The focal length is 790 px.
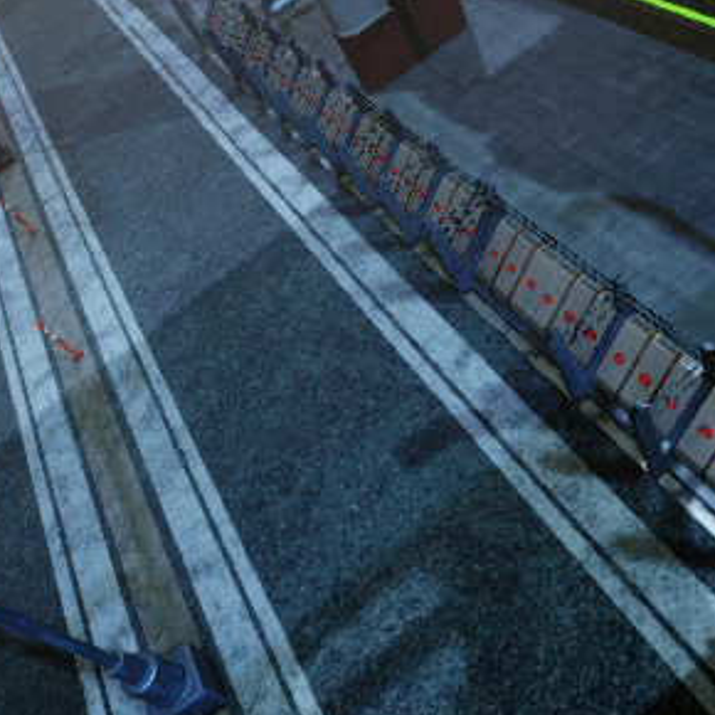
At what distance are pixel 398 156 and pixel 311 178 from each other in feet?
7.14

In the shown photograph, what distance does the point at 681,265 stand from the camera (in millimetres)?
8863

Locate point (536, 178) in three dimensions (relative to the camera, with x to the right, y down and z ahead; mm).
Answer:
(2537, -2542, 10727)

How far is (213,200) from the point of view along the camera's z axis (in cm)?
1391

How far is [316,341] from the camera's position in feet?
35.6

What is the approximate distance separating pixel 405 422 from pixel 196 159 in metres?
8.04

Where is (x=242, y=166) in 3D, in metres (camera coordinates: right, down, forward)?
(-2.00, -3.47, 14.15)

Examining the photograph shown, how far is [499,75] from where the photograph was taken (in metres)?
12.4

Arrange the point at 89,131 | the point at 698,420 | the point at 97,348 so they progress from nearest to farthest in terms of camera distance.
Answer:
the point at 698,420 → the point at 97,348 → the point at 89,131

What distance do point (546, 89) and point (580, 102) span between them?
0.73 meters

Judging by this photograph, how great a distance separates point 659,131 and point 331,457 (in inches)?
242

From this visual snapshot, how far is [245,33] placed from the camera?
15783 millimetres

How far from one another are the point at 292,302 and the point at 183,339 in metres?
1.81

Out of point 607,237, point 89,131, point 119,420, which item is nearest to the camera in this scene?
point 607,237

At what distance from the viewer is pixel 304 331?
11.0m

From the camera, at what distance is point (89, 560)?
10.4 meters

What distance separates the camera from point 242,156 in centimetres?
1434

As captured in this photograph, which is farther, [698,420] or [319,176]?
[319,176]

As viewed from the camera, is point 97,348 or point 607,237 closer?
point 607,237

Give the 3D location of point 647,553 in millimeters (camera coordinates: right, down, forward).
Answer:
(2735, 1811, 7325)

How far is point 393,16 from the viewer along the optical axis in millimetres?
12793

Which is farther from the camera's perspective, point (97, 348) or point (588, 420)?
point (97, 348)

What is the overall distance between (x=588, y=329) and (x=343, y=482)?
3373 millimetres
